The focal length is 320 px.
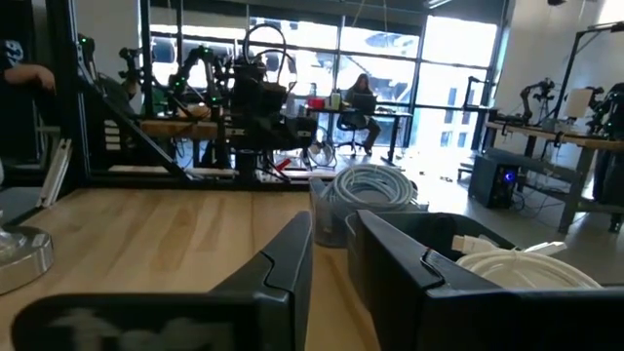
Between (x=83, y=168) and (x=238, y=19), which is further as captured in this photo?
(x=238, y=19)

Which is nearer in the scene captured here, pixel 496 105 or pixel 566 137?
pixel 566 137

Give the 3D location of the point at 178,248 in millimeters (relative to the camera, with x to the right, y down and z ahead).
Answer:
(-200, 113, 482)

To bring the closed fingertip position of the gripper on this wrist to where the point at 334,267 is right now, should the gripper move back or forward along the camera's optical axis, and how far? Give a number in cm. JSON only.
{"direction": "forward", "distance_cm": 35.6}

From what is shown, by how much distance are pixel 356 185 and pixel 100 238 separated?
0.43 m

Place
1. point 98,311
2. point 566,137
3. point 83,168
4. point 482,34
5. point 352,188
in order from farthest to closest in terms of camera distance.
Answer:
1. point 482,34
2. point 566,137
3. point 83,168
4. point 352,188
5. point 98,311

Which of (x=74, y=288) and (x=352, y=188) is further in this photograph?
(x=352, y=188)

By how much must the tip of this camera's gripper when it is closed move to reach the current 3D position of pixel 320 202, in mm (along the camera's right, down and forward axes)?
(4, 29, 416)

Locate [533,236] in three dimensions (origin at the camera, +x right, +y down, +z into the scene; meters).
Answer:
(1.812, 0.514, 2.577)

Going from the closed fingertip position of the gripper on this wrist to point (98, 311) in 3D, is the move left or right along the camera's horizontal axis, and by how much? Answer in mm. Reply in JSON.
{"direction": "left", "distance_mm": 35}

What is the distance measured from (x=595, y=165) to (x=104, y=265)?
12.297 ft

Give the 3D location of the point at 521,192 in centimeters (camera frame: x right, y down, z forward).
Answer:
(213.3, 19.6, 322.2)

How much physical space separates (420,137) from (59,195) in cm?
429.3

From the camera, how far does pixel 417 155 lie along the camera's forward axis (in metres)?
4.32

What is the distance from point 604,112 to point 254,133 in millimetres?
3470

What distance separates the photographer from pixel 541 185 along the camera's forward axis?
312.4 centimetres

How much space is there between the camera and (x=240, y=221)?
1.926ft

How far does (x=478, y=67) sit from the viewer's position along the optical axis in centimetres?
420.3

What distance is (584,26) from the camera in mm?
3485

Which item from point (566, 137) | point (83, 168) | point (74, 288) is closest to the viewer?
point (74, 288)

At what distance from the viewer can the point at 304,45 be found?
396.2 centimetres

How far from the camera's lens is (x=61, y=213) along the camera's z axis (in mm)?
558

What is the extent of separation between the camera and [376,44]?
158.99 inches

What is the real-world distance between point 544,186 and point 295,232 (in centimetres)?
379.8

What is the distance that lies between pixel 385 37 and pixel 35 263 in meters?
4.27

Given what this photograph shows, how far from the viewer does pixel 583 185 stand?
2686mm

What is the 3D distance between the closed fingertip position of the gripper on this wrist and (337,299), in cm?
31.8
